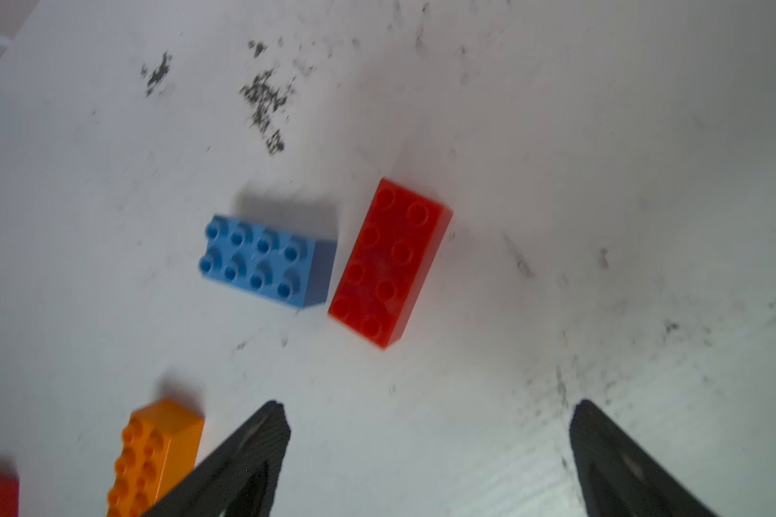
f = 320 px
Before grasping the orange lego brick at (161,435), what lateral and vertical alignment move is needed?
142 mm left / 76 mm down
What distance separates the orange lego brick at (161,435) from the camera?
168 mm
